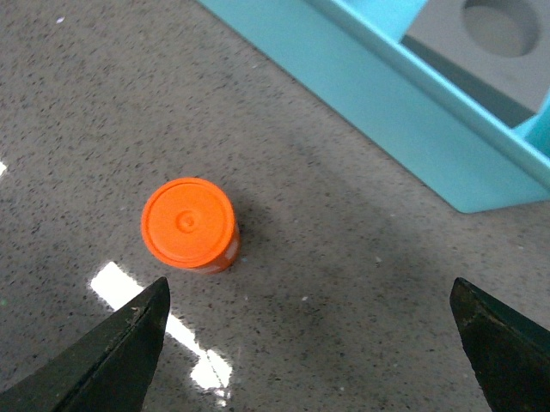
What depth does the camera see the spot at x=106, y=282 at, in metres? 0.231 m
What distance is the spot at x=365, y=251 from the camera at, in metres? 0.248 m
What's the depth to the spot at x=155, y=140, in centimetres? 25.7 cm
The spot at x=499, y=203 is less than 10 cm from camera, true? no
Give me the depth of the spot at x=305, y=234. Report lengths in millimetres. 248 mm
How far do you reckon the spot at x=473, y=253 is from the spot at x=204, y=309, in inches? 7.9 in
